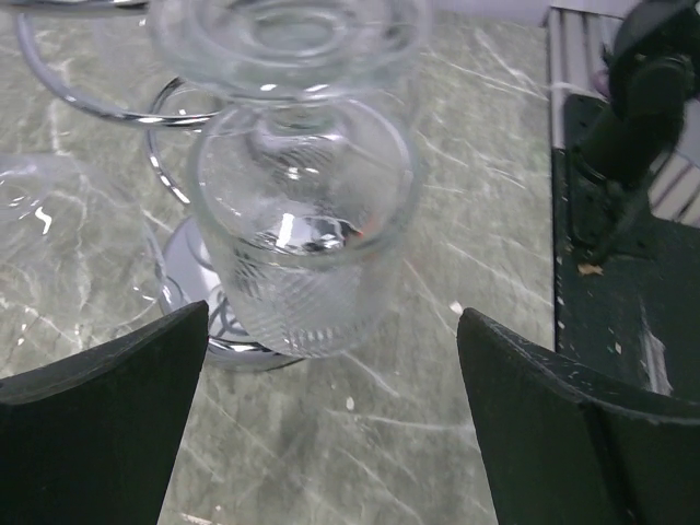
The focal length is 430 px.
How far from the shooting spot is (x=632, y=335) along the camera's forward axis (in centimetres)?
31.1

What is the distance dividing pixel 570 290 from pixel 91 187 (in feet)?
1.32

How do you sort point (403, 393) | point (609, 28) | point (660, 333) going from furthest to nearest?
point (609, 28) → point (660, 333) → point (403, 393)

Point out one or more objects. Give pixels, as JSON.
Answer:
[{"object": "wine glass", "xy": [306, 241]}]

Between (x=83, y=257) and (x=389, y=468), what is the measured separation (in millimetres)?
270

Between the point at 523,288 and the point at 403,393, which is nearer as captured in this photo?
the point at 403,393

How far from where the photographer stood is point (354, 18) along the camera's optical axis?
0.09 metres

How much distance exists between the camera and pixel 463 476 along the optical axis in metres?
0.26

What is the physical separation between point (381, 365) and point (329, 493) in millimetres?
85

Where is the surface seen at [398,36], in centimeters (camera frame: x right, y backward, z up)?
(1.0, -8.9, 4.8)

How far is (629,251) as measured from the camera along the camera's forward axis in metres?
0.35

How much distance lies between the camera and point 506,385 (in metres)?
0.10

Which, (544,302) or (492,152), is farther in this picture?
(492,152)

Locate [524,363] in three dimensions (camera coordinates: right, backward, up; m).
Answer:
(0.039, -0.094, -0.022)

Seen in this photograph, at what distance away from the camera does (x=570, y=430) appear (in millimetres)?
73

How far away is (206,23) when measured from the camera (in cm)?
8.3

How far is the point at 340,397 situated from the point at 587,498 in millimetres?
221

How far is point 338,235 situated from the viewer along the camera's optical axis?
11.2 cm
